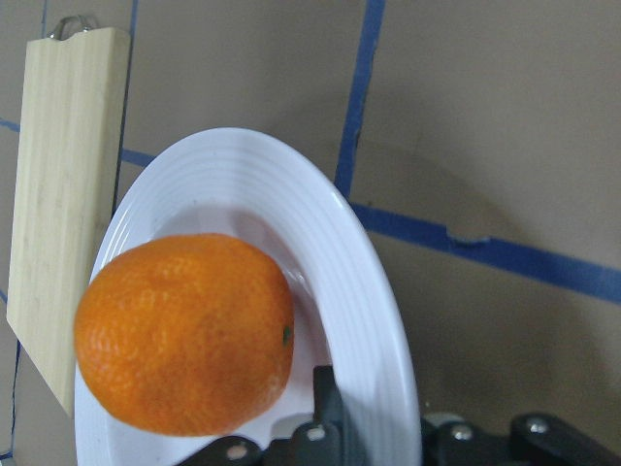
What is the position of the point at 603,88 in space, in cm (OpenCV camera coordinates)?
(8.8, -4.4, 13.6)

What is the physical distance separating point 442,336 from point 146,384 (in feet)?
0.352

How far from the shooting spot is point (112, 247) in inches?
9.63

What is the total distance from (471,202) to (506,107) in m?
0.035

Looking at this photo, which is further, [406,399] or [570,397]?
[570,397]

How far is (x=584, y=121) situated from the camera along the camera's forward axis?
13.9 cm

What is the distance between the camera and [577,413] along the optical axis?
0.459 feet

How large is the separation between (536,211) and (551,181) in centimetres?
1.1

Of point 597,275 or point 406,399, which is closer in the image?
point 406,399

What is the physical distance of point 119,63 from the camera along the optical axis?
35.2cm

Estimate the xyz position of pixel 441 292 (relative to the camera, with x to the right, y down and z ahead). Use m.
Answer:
(0.049, 0.023, 0.171)

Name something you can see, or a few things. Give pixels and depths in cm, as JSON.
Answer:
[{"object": "orange", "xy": [185, 335], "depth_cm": 15.0}, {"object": "white round plate", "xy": [320, 223], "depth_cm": 14.0}]

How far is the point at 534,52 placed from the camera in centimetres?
14.9

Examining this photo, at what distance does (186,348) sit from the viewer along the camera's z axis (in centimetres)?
15.0

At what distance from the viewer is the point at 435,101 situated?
0.569ft

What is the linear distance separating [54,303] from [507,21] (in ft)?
1.438

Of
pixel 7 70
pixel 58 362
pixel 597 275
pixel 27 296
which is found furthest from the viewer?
pixel 7 70

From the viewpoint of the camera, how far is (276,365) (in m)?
0.165
